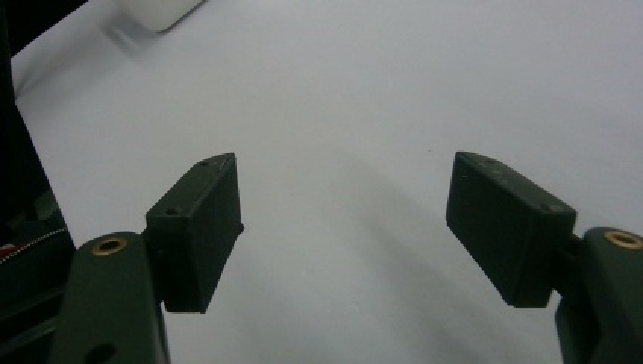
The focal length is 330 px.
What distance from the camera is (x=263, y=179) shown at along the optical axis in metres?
0.199

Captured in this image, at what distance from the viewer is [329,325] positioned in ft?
0.473

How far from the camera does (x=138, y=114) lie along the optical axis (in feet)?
0.919

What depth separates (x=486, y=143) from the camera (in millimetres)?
165

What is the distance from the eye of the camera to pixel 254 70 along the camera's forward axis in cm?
26.0

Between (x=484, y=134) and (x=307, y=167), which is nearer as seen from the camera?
(x=484, y=134)

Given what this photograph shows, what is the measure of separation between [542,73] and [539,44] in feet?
0.075

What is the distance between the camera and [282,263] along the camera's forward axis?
0.167m

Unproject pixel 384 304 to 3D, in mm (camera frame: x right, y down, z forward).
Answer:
(28, 52, 141)

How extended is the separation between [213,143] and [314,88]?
3.17 inches

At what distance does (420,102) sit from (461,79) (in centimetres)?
2.7

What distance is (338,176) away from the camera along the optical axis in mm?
183

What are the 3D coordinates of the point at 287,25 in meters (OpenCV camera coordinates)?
(-0.028, -0.134, 0.278)

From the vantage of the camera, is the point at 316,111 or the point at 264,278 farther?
the point at 316,111

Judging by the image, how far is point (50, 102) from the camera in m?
0.345

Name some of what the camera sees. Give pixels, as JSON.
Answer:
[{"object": "bin", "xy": [159, 12]}]

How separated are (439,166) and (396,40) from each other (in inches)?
4.22

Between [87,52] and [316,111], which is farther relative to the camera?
[87,52]
